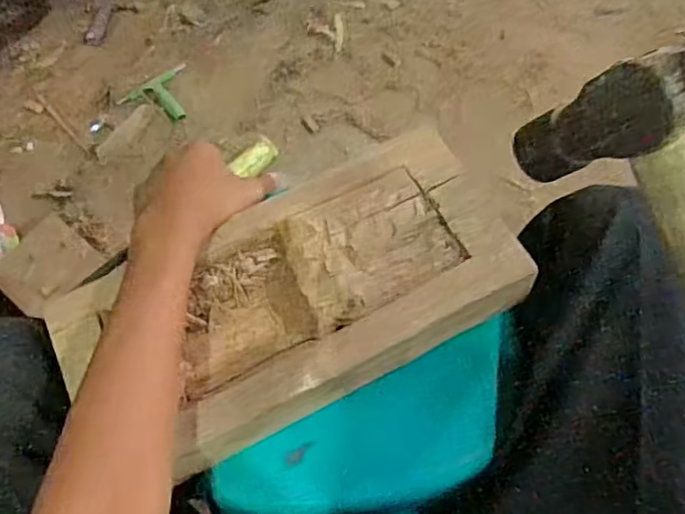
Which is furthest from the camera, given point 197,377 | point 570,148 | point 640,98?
point 197,377

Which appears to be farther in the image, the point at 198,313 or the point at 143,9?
the point at 143,9

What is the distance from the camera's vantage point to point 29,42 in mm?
1251

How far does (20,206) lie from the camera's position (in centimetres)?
109.5

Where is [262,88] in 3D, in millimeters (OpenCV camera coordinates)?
(-158, -330, 1202)

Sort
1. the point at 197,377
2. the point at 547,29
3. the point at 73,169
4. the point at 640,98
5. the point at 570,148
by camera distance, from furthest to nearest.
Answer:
the point at 547,29 > the point at 73,169 > the point at 197,377 > the point at 570,148 > the point at 640,98

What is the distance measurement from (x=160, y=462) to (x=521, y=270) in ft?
0.79

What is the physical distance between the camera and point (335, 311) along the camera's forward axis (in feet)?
1.31

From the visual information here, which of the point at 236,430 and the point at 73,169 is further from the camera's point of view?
the point at 73,169

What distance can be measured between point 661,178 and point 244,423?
0.825 feet

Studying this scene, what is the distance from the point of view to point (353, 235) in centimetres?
41.2

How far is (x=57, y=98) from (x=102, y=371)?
105.9cm

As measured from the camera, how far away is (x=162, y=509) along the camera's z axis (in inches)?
11.50

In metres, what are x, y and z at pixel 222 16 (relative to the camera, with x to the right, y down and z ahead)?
(-0.257, -0.512, 1.299)

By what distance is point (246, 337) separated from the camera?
417 millimetres

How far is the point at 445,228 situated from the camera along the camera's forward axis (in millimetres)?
412

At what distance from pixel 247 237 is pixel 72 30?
3.662 feet

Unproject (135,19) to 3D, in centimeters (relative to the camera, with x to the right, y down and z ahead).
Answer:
(-44.8, -51.3, 131.2)

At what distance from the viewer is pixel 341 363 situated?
37.5 cm

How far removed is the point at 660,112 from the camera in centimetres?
21.7

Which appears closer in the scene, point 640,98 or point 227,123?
point 640,98

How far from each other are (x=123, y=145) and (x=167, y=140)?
8.5cm

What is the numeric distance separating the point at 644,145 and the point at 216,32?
1.19 meters
